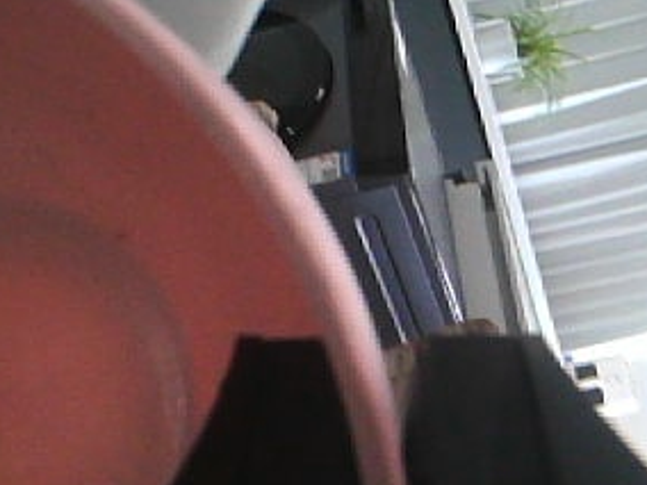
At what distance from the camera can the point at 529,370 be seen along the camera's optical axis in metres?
0.115

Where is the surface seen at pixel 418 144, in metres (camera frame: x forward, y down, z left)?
(2.027, -0.177, -0.172)

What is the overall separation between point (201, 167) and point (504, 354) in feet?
0.177

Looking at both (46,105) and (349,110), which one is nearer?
(46,105)

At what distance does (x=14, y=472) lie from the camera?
0.180 metres

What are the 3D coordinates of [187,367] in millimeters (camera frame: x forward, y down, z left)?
(172, 18, 20)

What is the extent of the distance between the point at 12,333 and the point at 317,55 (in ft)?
6.218

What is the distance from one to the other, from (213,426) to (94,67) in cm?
5.9

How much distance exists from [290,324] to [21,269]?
4.9cm

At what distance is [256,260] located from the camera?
15.4 cm

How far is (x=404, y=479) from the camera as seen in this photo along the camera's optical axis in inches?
4.14

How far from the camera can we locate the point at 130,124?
0.154 metres

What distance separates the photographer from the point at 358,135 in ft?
6.148

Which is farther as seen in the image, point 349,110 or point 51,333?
point 349,110

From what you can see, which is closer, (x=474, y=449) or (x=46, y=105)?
(x=474, y=449)

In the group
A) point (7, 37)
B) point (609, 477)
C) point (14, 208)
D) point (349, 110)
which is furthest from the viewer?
point (349, 110)

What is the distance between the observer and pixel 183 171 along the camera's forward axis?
0.156m

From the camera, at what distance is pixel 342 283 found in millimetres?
112

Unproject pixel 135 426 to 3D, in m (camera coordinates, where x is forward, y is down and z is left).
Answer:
(0.177, 0.028, 0.029)

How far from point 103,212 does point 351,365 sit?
71mm

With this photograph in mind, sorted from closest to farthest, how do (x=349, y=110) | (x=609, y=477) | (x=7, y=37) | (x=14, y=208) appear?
(x=609, y=477) → (x=7, y=37) → (x=14, y=208) → (x=349, y=110)

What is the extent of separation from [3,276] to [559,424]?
0.102m

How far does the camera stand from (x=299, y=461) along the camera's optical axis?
0.106 meters
